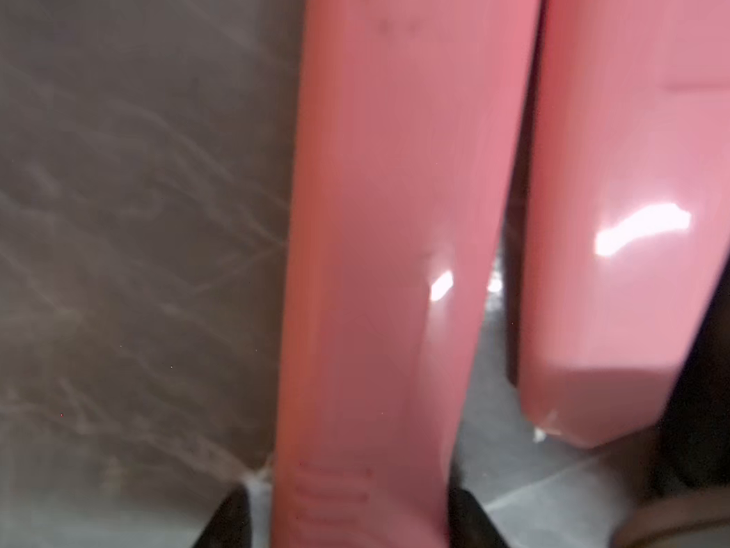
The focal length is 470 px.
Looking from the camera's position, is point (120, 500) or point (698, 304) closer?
point (698, 304)

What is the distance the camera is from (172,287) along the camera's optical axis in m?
0.072

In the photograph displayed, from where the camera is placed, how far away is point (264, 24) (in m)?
0.056

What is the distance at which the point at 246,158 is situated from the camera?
6.3 centimetres

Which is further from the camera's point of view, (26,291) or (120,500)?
(120,500)

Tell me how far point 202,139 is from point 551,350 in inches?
2.25

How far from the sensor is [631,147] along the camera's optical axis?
0.055 m

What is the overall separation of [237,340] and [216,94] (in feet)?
0.120

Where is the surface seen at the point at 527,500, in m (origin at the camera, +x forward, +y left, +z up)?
(0.099, -0.033, -0.044)

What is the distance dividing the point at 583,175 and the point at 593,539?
0.282 feet

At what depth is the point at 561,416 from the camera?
0.254ft

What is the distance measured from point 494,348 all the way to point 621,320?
21 mm

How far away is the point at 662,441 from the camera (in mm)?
86

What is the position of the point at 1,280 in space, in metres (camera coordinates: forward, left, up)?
(0.070, 0.055, -0.001)

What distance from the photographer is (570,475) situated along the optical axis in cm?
9.6

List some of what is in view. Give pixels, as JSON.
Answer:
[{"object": "pink art knife", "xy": [385, 205]}]

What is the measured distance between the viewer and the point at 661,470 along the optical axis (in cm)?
8.8
